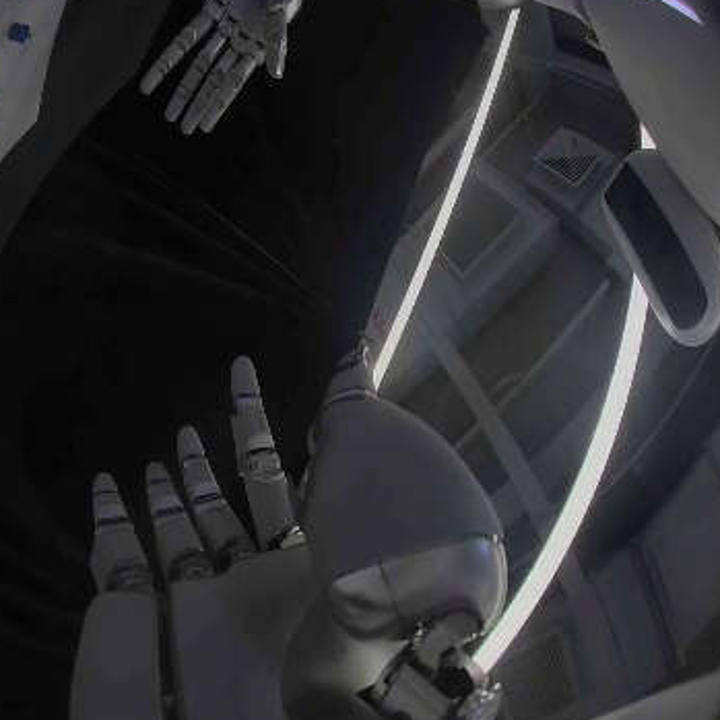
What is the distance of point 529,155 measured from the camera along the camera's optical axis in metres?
2.349

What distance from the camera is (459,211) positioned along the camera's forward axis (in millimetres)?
2462

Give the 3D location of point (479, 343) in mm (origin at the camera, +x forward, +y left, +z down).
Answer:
(2205, -985, -116)

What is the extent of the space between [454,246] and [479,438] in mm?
1366

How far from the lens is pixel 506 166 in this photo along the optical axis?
2413 millimetres

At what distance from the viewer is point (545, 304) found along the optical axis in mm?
2044

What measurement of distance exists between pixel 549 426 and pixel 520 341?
1.851 feet

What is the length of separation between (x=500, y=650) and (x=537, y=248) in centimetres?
237.3

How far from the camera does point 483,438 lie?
2.022m

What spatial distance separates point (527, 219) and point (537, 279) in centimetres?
49.2

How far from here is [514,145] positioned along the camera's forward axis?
2417 millimetres

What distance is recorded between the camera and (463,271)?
238.8 centimetres

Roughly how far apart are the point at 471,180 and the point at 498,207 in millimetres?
342

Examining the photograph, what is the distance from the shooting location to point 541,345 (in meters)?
1.990

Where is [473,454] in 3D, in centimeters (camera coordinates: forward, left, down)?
(202.6, -88.9, 56.6)

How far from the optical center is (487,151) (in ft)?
8.181

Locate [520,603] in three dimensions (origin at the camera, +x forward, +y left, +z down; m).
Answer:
(1.062, -0.840, 0.920)
